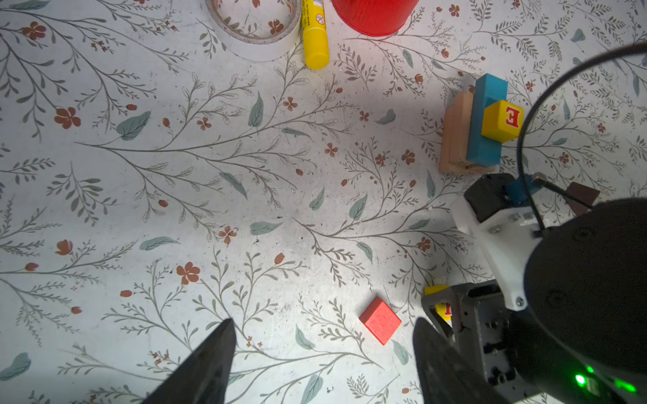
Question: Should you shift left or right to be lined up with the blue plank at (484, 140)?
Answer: Right.

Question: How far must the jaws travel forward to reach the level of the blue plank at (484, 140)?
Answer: 0.176 metres.

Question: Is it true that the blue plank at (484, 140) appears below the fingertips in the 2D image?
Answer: No.

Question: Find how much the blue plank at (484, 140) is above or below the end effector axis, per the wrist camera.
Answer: Up: 0.035 metres.

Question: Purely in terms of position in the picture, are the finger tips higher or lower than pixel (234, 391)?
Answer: Higher.

